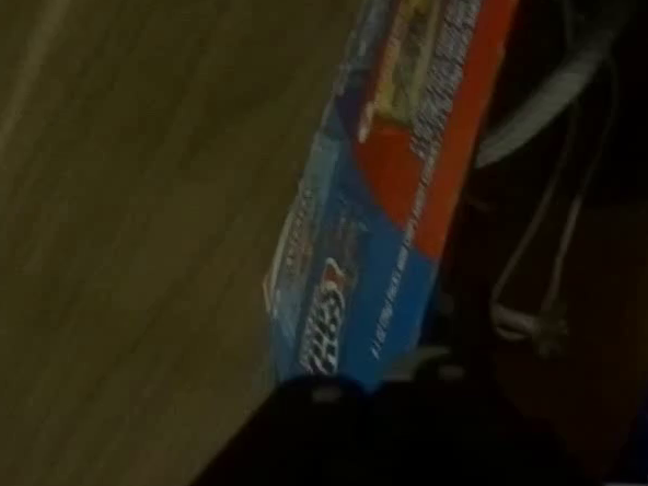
- Pick the farther one: the blue box at (375,291) or the point at (325,193).
[A] the point at (325,193) [B] the blue box at (375,291)
- A
- distance camera the point at (554,397)
[A] 435 millimetres [B] 869 millimetres
- A
- Of the point at (275,58) and the point at (230,384), which one is farther from the camera?
[A] the point at (230,384) [B] the point at (275,58)
- A
